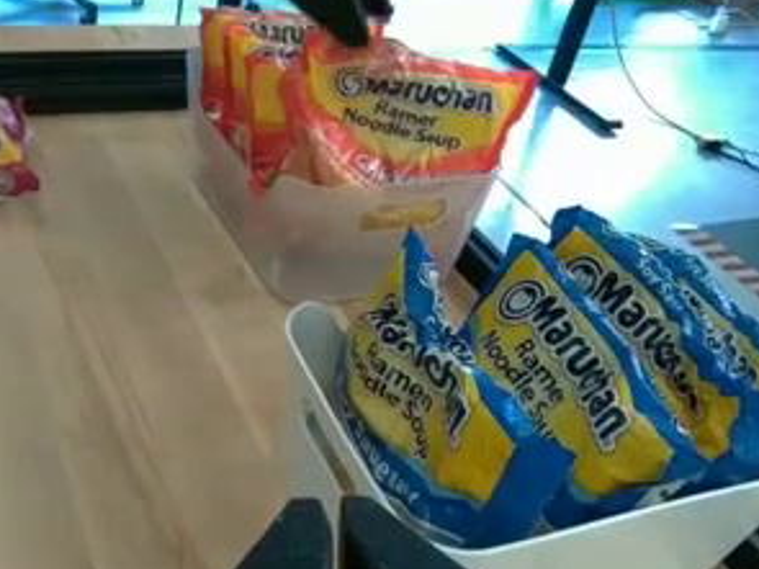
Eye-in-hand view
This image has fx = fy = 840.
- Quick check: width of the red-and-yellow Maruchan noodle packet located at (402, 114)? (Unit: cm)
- 6.6 cm, roughly.
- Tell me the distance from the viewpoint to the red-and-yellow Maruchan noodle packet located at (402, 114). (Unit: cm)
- The depth is 45.4 cm.
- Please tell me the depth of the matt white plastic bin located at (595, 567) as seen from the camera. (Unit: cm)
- Roughly 30.7 cm.
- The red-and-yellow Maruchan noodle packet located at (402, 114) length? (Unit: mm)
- Roughly 124 mm at its longest.
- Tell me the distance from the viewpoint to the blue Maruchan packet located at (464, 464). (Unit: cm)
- I'd estimate 27.5 cm.
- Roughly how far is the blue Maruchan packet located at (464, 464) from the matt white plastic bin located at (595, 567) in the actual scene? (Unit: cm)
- Looks like 7.7 cm.
